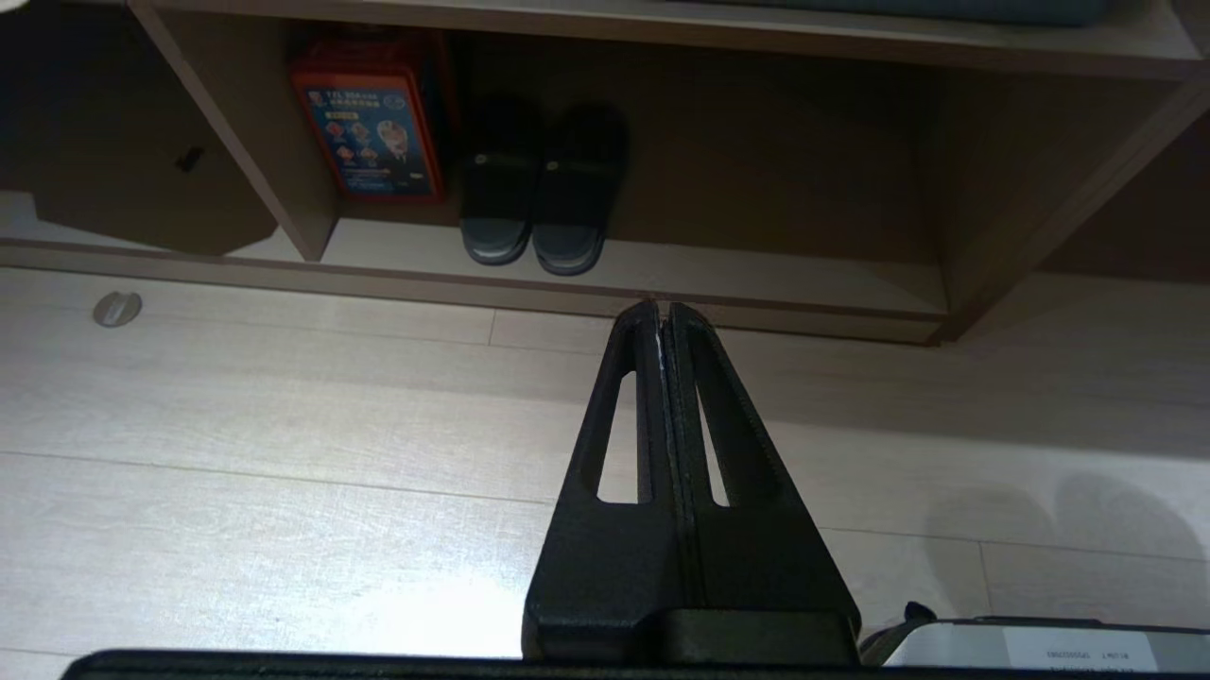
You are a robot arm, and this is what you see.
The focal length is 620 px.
Is the slipper at (590, 138)'s width bigger than 20 centimeters?
a) No b) Yes
-> a) No
For this image, determine the depth of the slipper at (590, 138).
a) 82.4 centimeters b) 42.7 centimeters
-> a) 82.4 centimeters
